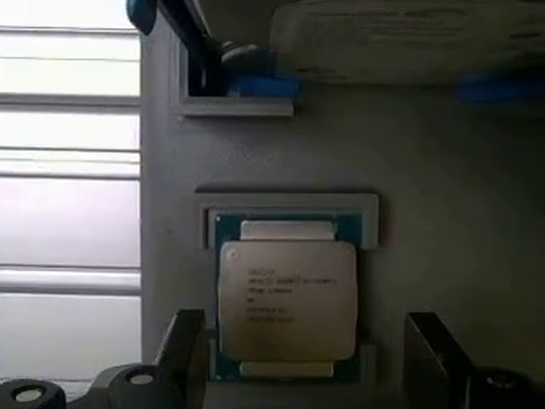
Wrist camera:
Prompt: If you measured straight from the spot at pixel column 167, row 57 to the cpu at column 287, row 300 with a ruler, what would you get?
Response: 8.4 cm

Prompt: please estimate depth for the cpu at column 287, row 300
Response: 19.0 cm

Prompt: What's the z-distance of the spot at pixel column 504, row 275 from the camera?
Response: 20.5 cm

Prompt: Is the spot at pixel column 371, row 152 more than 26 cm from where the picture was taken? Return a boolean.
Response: false

